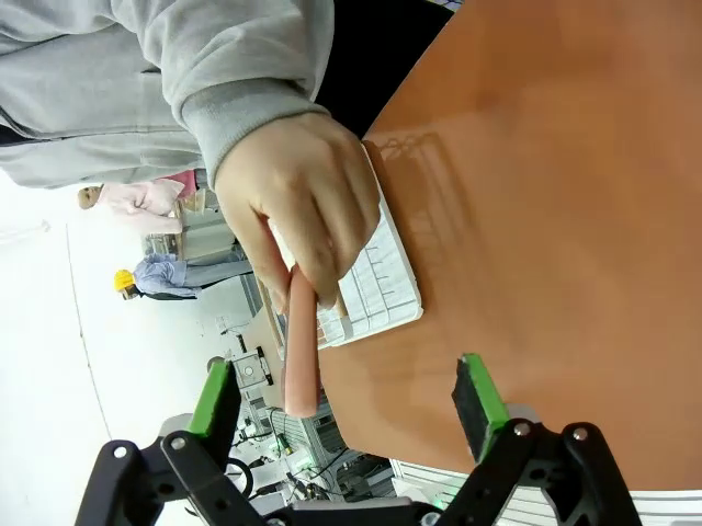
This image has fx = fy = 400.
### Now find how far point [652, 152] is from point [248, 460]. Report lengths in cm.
285.1 centimeters

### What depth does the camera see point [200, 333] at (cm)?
532.8 centimeters

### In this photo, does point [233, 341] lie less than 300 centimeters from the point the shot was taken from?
no

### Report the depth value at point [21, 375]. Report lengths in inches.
153.7 inches

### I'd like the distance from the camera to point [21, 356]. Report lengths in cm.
397.9 centimeters

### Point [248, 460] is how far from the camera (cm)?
251.2 centimeters

